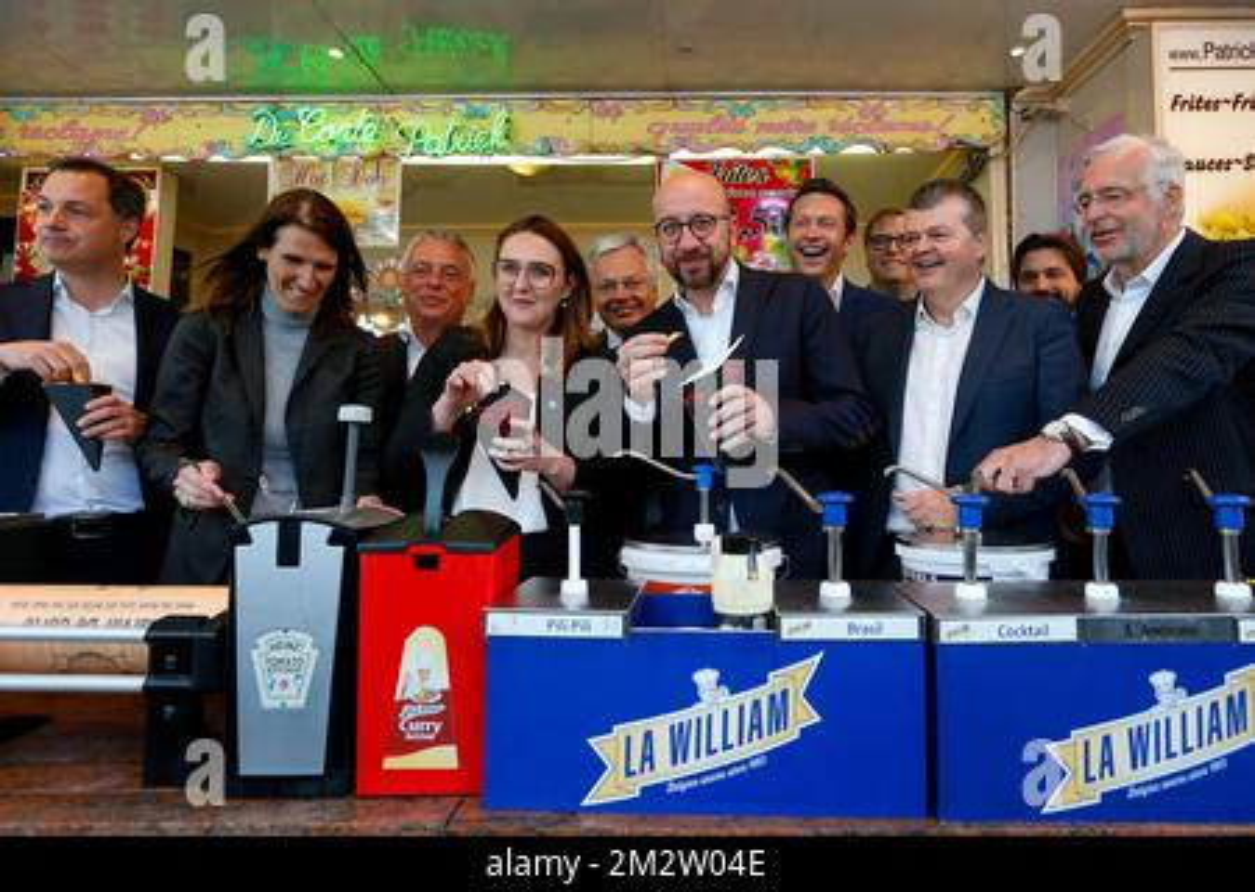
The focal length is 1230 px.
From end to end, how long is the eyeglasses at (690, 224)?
It's 0.13 meters long.
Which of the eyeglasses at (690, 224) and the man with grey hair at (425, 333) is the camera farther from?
My answer is the man with grey hair.
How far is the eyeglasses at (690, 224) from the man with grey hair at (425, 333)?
Just about 1.11 meters.
